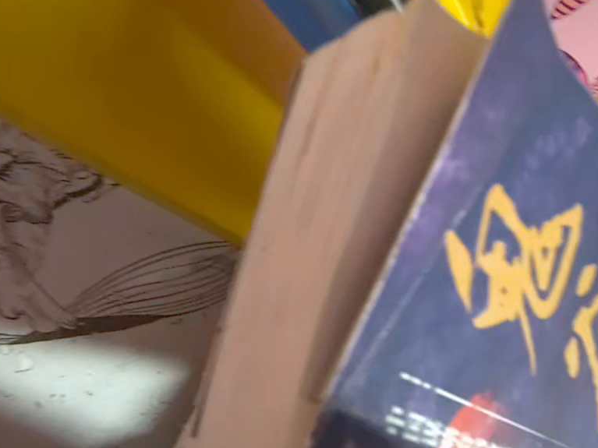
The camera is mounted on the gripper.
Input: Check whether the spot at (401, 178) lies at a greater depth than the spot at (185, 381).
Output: No
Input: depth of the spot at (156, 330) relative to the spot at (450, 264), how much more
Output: About 7.1 in
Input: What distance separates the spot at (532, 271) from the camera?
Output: About 4.1 in
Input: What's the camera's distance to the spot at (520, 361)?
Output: About 4.2 in
